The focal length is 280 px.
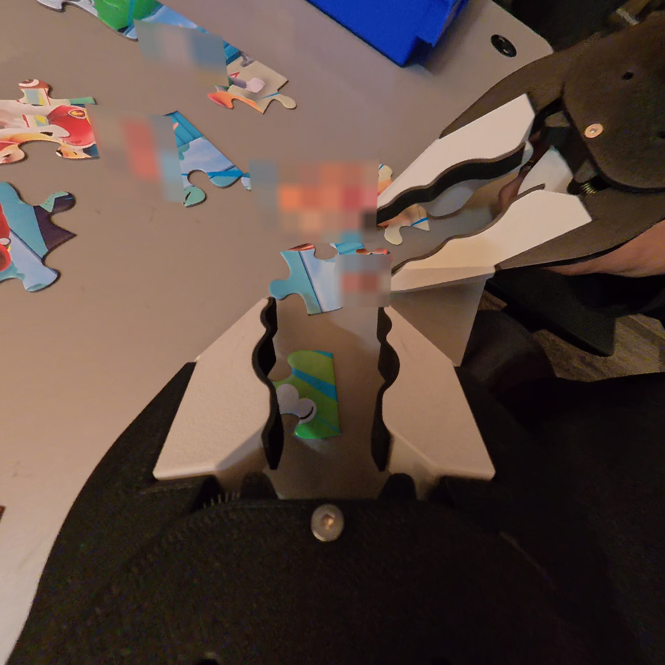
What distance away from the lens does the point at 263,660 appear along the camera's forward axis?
1.44 inches

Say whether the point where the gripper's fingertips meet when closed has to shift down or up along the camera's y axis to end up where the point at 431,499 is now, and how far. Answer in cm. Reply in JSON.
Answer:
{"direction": "down", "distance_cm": 5.4}

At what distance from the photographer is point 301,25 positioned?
0.778 ft

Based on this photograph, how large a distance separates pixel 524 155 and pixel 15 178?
0.27 m

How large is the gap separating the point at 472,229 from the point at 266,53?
0.21 m

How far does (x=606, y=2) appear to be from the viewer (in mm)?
1447

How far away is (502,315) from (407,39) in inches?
10.89

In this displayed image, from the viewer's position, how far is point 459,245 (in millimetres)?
143

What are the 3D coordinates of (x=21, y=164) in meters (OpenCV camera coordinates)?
(-0.164, -0.088, 0.147)

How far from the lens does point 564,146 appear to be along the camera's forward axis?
13.3cm

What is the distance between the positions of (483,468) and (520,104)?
16.7cm

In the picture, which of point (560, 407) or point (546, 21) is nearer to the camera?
point (560, 407)

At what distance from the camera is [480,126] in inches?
5.56

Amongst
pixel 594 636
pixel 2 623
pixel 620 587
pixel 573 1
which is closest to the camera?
pixel 594 636

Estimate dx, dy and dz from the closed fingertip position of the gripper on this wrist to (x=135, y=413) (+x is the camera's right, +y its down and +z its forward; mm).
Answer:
(-91, 52, -24)

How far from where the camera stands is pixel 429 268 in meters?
0.15

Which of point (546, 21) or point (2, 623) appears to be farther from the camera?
point (546, 21)

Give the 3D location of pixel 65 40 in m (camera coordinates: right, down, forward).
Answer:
(-0.167, -0.183, 0.175)

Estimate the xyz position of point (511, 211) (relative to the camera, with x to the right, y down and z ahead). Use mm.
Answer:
(86, -58, 134)

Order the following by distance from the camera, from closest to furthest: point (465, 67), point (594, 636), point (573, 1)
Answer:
point (594, 636) < point (465, 67) < point (573, 1)

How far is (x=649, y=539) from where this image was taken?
4.96 inches

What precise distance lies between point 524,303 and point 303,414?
0.886 feet

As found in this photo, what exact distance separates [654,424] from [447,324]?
0.12m

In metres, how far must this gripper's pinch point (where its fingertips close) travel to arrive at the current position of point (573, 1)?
2.54

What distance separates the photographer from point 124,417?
127 millimetres

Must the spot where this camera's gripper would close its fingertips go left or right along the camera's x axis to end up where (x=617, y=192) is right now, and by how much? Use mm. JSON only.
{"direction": "right", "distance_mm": 120}

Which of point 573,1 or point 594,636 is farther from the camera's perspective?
point 573,1
